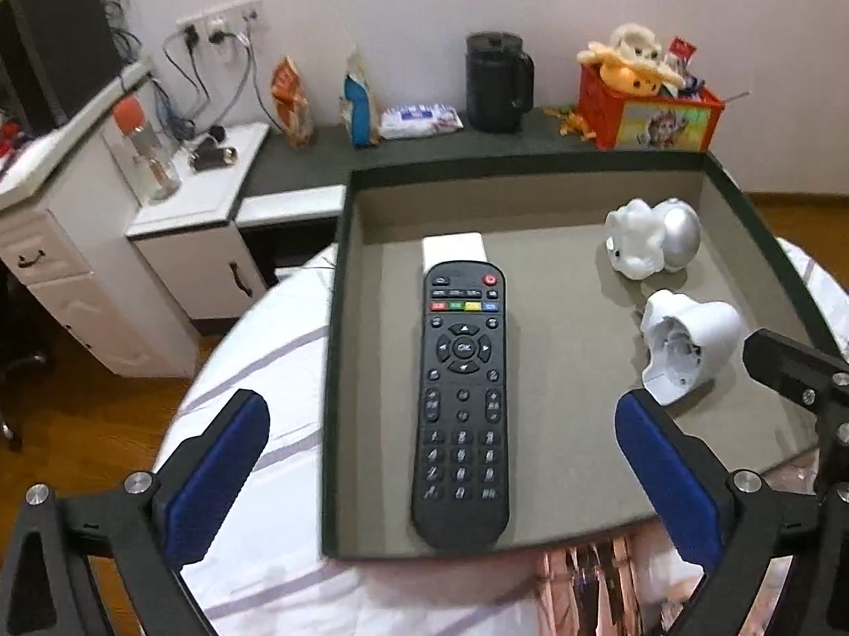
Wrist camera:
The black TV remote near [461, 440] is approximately 4.3 cm in width.
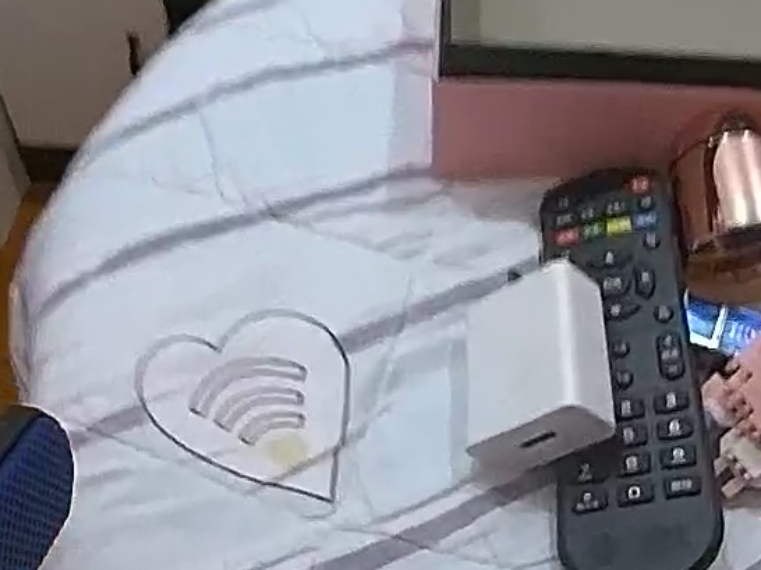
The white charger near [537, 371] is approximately 4.1 cm in width.
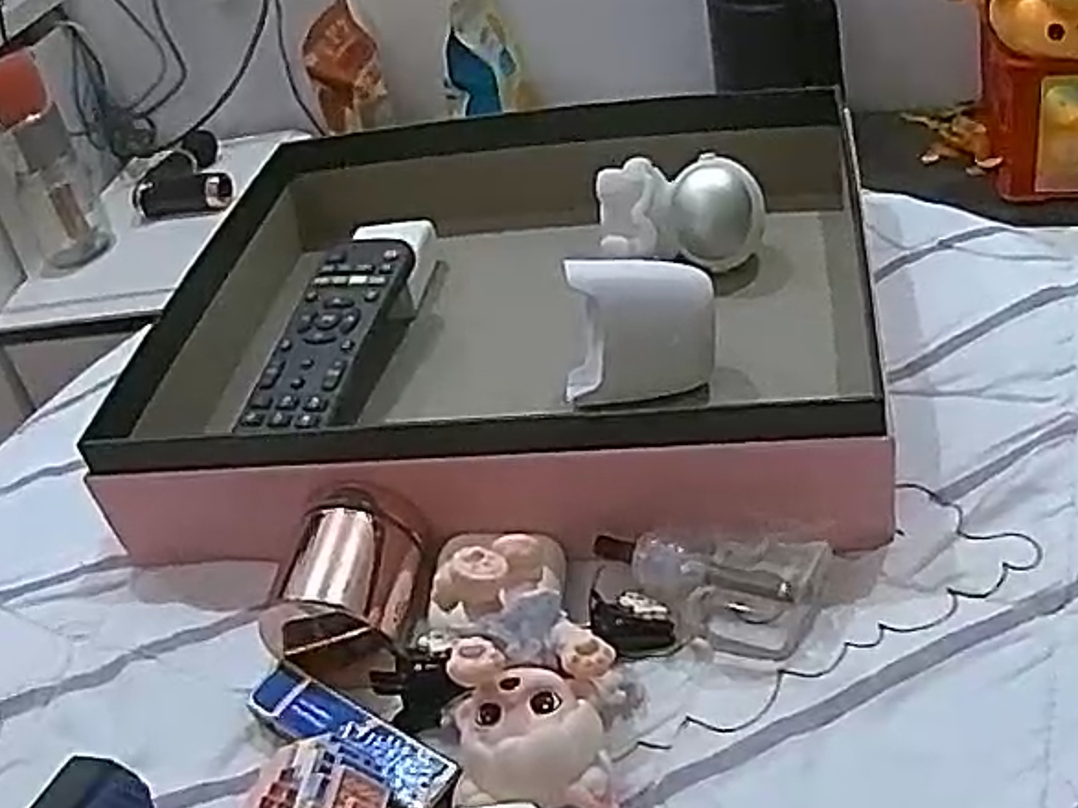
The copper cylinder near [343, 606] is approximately 4.5 cm in width.
